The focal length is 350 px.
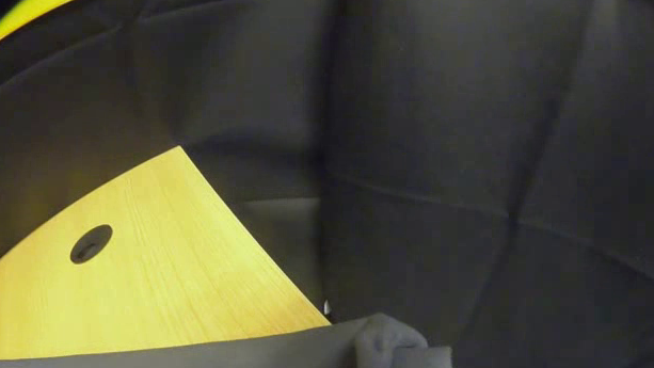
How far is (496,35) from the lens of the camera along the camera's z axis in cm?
28.1

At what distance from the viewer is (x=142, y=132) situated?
1.310 feet

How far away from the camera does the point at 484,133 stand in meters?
0.331

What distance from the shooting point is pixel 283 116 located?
471mm

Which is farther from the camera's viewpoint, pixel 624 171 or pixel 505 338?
pixel 505 338

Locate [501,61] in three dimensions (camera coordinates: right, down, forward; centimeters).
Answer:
(15.9, -14.9, 29.0)

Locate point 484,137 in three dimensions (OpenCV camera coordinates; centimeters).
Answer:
(16.0, -6.4, 33.3)

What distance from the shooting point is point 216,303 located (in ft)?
0.720

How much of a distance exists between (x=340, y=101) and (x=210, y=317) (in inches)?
12.97

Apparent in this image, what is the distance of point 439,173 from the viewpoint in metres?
0.385

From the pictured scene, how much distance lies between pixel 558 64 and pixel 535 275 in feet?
0.931

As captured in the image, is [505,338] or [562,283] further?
[505,338]

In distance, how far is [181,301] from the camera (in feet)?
0.731

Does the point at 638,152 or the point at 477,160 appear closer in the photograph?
the point at 638,152

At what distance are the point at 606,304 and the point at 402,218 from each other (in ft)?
0.978

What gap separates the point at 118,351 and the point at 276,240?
0.374 meters

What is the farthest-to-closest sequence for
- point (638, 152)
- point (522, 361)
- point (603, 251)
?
point (522, 361)
point (603, 251)
point (638, 152)

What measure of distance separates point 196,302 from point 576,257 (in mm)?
391

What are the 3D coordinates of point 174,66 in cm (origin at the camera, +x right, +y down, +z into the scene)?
(-19.0, -17.5, 37.3)

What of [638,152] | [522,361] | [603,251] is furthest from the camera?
[522,361]

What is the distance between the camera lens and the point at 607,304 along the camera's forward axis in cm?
28.6

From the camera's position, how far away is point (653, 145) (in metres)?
0.224

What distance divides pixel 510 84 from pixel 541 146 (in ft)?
0.258
